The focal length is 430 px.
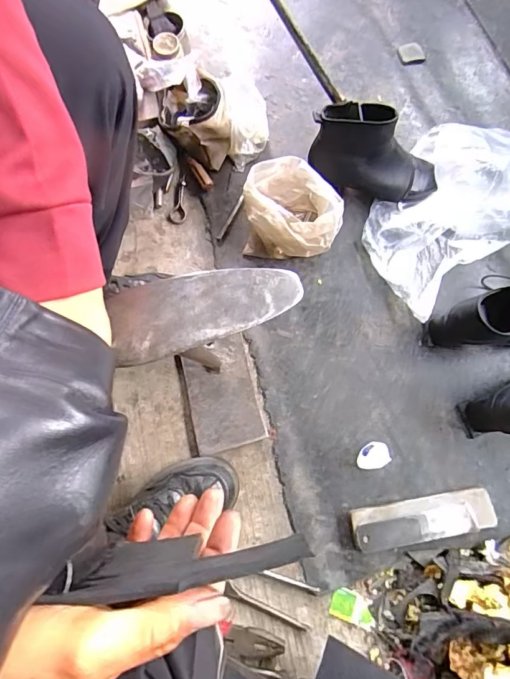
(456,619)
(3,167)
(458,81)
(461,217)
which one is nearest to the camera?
(3,167)

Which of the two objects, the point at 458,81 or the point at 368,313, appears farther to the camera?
the point at 458,81

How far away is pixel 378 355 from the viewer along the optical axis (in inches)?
25.24

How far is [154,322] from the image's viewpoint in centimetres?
30.5

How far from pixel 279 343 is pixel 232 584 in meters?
0.318

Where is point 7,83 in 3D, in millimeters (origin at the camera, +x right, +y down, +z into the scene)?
(-124, -129, 196)

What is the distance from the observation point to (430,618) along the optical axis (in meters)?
0.558

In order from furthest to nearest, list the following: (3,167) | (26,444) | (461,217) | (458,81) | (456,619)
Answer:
(458,81) → (461,217) → (456,619) → (3,167) → (26,444)

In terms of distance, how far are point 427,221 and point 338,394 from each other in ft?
0.973

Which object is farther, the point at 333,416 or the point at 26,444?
the point at 333,416

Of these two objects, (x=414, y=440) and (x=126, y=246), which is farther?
(x=126, y=246)

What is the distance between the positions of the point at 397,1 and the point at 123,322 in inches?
34.58

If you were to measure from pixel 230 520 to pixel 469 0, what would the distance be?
1.051m

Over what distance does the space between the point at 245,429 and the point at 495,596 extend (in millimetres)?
358

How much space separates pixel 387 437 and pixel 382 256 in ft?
0.876

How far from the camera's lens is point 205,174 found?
2.201 feet

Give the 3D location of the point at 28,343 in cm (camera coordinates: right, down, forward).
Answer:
(-10.3, 0.0, 19.4)

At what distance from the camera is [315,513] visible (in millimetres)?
613

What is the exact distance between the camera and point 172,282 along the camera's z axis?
309 mm

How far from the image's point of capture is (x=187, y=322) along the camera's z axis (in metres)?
0.304

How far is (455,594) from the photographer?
573 mm

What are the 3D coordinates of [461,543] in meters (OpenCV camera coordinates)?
(0.262, 0.253, 0.592)

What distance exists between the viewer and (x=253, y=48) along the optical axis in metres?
0.752
